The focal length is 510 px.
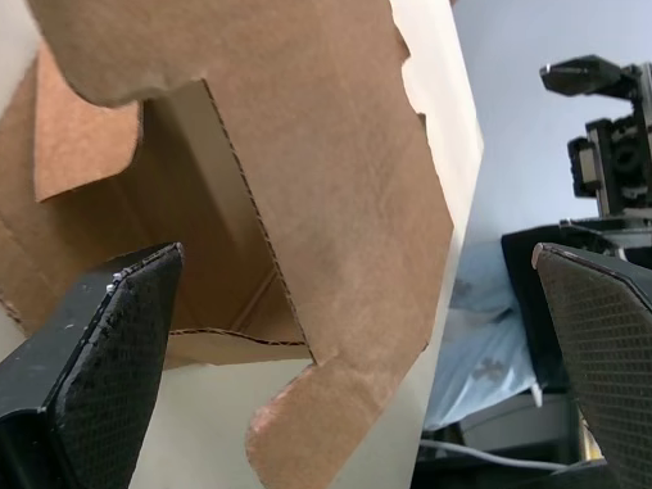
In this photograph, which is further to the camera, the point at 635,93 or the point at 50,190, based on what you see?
the point at 635,93

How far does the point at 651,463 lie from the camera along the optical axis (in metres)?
0.068

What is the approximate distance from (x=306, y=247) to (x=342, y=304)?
0.018 metres

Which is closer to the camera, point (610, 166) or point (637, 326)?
point (637, 326)

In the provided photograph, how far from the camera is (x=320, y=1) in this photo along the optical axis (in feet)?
0.353

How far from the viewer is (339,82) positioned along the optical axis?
0.372 ft

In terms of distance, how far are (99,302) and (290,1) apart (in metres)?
0.067

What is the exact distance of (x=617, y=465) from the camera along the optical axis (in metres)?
0.076

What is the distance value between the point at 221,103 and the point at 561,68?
0.769 feet

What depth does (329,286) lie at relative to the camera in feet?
0.348

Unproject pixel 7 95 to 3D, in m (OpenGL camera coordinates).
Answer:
(-0.067, 0.031, -0.101)

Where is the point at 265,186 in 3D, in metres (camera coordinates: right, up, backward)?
(-0.011, 0.010, -0.089)

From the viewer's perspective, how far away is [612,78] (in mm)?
267

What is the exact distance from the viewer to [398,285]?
13.6 centimetres

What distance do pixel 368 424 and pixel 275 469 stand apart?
33 millimetres

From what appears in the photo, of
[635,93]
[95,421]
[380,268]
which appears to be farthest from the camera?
[635,93]

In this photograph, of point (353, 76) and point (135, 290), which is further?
point (353, 76)

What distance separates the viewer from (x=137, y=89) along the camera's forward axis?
0.071 metres

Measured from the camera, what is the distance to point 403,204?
145mm

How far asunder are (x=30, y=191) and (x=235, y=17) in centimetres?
5.6

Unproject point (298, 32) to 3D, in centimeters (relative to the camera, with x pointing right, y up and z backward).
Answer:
(-0.6, 4.2, -9.9)

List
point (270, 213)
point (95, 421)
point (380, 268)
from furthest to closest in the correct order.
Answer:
point (380, 268) > point (270, 213) > point (95, 421)

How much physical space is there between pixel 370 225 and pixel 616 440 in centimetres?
6.6
